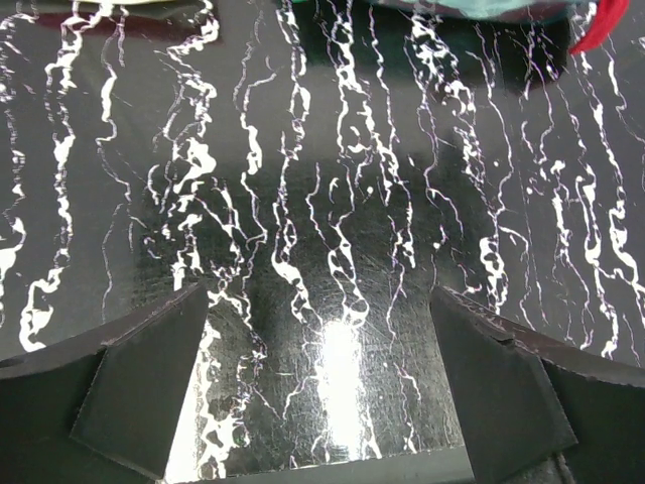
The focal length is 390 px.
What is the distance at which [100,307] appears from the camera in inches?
13.46

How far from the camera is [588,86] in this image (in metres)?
0.493

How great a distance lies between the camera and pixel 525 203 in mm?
439

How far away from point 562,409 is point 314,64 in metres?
0.432

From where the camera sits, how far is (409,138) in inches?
16.98

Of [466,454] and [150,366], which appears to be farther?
[466,454]

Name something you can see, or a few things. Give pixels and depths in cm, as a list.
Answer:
- marble mat (333, 151): 41.2 cm

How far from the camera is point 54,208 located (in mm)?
353

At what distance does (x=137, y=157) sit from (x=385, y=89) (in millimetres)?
273

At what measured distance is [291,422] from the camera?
349mm

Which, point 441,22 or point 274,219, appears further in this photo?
point 441,22

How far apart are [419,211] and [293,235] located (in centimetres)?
13.6

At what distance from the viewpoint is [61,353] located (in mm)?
80

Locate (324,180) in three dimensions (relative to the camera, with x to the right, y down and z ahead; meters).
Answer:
(0.000, -0.066, 0.404)

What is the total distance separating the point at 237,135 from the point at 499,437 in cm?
36.6

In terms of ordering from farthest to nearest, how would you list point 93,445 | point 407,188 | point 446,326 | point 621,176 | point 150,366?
1. point 621,176
2. point 407,188
3. point 446,326
4. point 150,366
5. point 93,445

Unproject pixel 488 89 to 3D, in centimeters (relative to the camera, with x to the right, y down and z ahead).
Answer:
(19.6, -18.6, 46.5)

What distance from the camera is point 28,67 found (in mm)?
377
